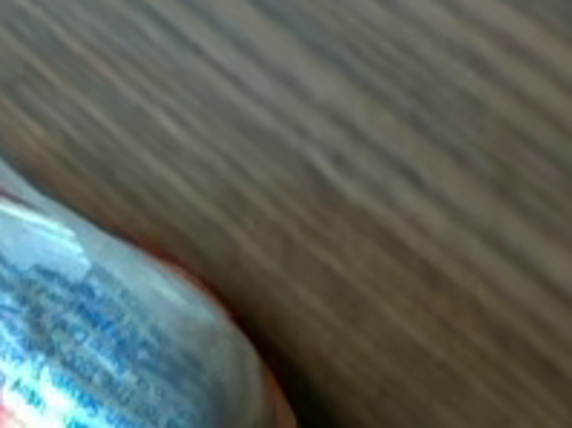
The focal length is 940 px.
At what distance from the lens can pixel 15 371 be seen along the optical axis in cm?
7.6

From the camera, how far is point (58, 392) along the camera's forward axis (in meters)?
0.074

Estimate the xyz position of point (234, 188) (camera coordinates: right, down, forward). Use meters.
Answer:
(-0.005, -0.002, 0.089)

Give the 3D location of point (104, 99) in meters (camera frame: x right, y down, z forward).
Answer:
(-0.018, -0.012, 0.092)

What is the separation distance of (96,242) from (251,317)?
0.056 feet

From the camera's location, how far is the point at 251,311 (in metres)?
0.092

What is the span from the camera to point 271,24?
0.273 feet

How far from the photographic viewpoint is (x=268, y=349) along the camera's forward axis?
93 millimetres

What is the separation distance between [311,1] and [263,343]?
3.3 centimetres

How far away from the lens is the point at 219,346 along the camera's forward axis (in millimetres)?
84

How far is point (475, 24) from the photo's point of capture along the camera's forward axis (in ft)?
0.252

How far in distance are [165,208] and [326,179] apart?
0.057 feet

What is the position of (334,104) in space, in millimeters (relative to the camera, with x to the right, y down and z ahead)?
(4, -10, 83)

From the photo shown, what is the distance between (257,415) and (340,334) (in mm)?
11

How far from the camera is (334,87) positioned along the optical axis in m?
0.083

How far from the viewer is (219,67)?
86 mm
